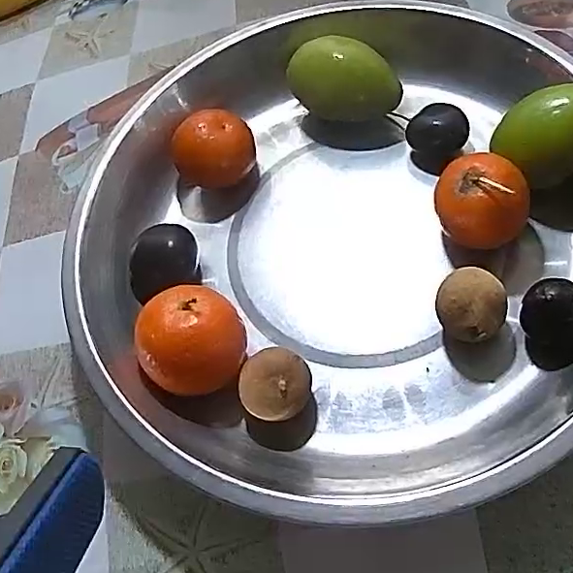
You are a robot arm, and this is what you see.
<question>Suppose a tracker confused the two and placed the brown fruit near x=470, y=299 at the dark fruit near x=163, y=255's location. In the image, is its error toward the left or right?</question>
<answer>left</answer>
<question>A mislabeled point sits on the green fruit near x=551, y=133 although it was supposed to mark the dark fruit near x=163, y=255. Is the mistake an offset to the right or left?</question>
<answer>right</answer>
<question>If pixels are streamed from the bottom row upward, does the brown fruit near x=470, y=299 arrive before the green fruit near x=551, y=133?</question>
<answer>yes</answer>
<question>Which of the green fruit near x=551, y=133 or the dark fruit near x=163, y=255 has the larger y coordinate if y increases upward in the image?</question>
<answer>the green fruit</answer>
